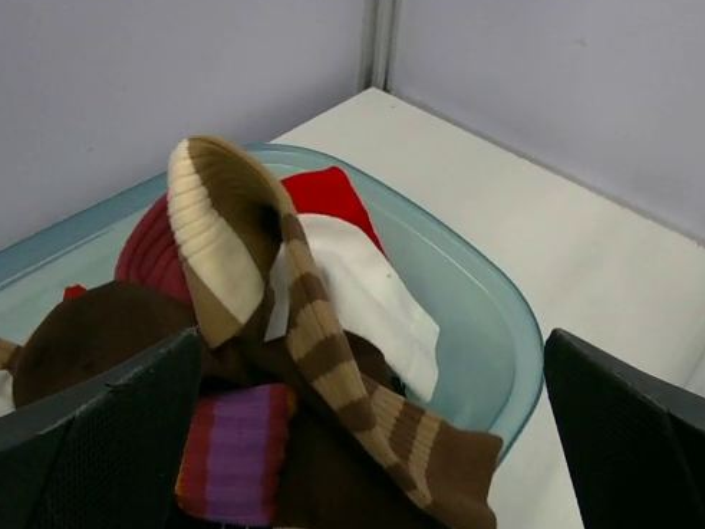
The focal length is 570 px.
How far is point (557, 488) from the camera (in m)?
0.320
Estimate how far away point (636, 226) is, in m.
0.491
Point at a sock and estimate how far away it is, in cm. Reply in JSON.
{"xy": [239, 429], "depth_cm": 22.0}
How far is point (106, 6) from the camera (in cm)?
37.2
